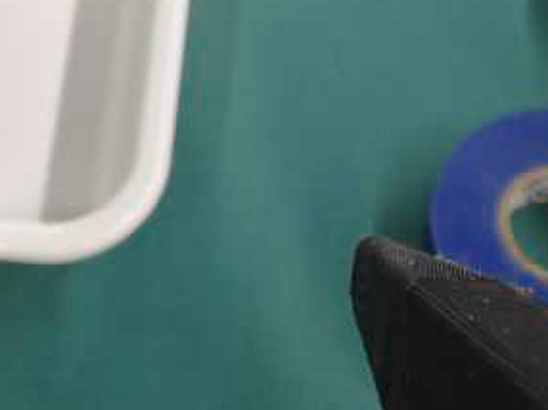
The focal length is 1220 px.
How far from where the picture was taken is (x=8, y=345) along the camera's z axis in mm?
348

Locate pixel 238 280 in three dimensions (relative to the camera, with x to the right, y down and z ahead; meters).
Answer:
(-0.010, 0.022, 0.360)

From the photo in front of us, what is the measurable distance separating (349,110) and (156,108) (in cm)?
7.4

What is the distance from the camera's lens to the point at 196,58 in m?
0.391

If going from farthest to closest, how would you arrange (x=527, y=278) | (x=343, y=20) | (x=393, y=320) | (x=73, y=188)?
(x=343, y=20)
(x=73, y=188)
(x=527, y=278)
(x=393, y=320)

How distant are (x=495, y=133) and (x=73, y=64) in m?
0.133

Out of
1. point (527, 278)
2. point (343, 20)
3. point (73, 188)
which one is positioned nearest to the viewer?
point (527, 278)

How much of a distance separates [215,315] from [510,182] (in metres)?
0.092

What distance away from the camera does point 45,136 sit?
377mm

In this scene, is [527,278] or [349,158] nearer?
[527,278]

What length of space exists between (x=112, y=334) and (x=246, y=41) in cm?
10.7

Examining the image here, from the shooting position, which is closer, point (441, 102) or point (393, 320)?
point (393, 320)

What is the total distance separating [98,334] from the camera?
350 millimetres

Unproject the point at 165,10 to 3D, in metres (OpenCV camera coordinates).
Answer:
(-0.031, -0.056, 0.350)

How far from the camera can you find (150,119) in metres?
0.335

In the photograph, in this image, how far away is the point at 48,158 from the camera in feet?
1.227

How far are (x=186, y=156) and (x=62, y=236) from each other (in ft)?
0.228

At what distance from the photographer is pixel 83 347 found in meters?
0.349

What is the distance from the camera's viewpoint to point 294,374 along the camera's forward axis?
348 millimetres

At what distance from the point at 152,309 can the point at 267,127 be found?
6.9cm

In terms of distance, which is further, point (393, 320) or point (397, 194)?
point (397, 194)

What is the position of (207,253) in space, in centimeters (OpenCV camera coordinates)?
(-2.0, 1.5, 36.3)

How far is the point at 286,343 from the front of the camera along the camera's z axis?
0.352 meters
